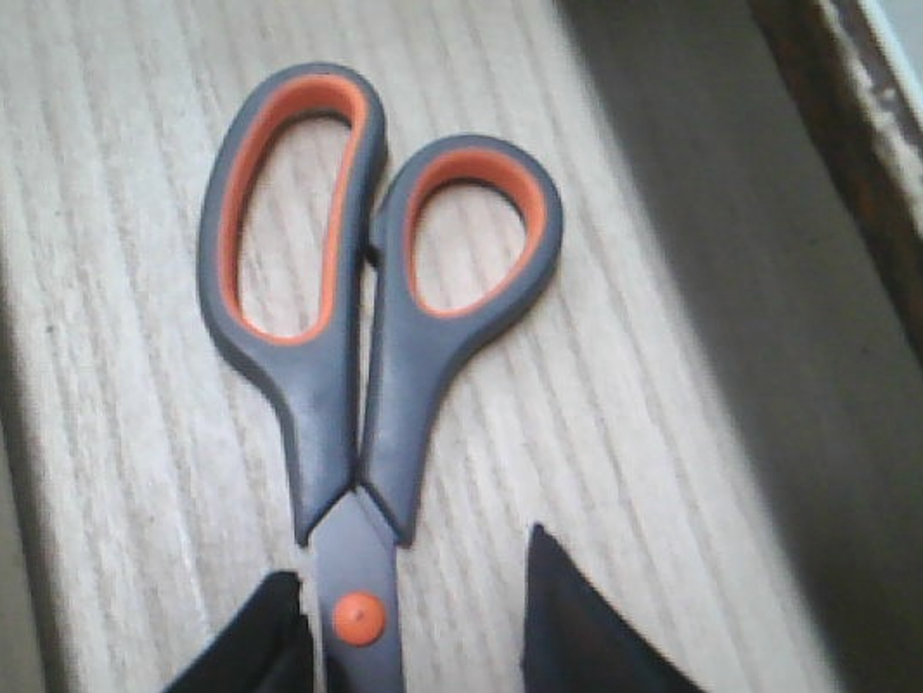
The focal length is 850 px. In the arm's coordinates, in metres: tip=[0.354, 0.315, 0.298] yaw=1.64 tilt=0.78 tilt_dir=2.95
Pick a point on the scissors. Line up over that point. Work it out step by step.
Scissors: at (322, 385)
Spot straight below the gripper: (362, 664)
Offset right in the picture ~ -0.009 m
Offset up in the picture ~ 0.054 m
Picture right, in the arm's axes = (cos(yaw), sin(yaw)) = (cos(1.64), sin(1.64)) = (-0.069, 0.998)
Picture up, in the arm's axes = (-sin(yaw), cos(yaw)) = (-0.998, -0.069)
Move = offset right * picture right + offset up * picture up = -0.009 * (-0.069, 0.998) + 0.054 * (-0.998, -0.069) = (-0.053, -0.013) m
Target = tip + move = (0.354, 0.315) + (-0.053, -0.013) = (0.301, 0.302) m
Length of the move = sqrt((-0.053)**2 + (-0.013)**2) = 0.055 m
Lined up before the move (within 0.02 m)? 0.055 >= 0.02, so no
